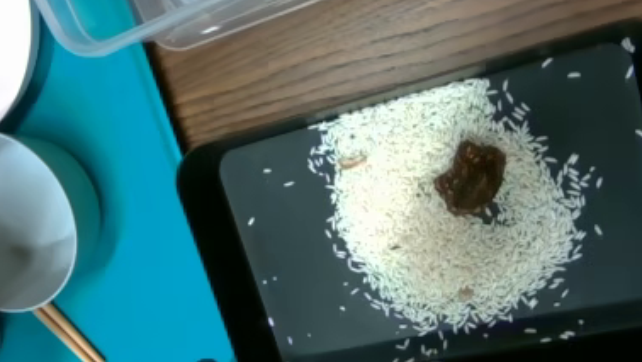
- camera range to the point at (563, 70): 29.9 cm.
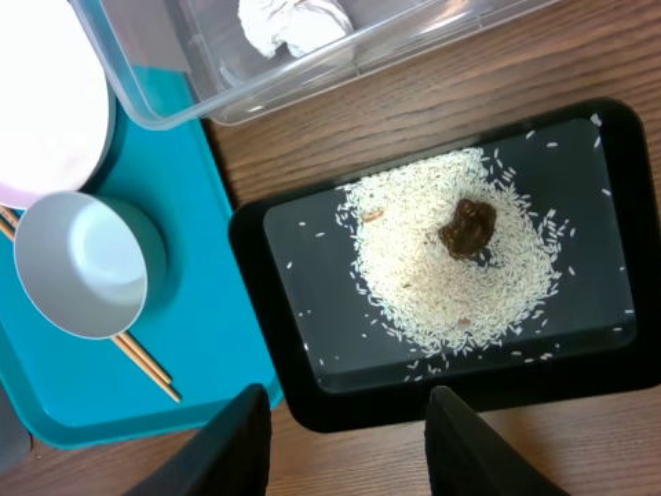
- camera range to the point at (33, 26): 35.9 cm.
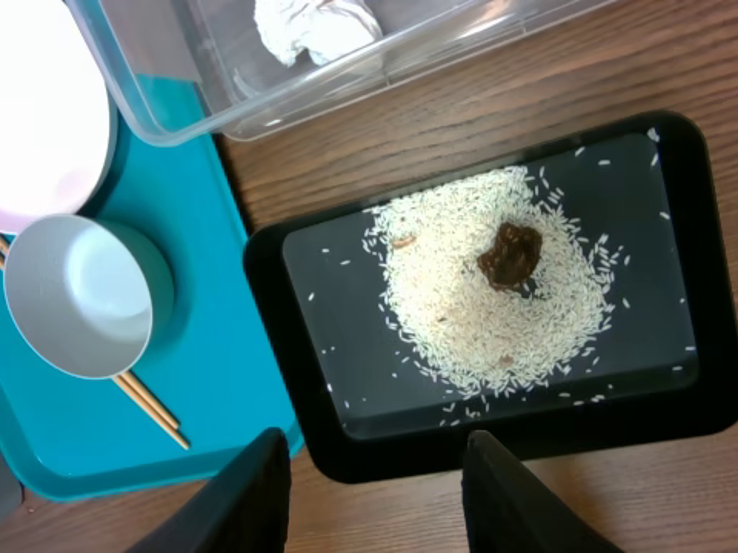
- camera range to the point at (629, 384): 32.3 cm.
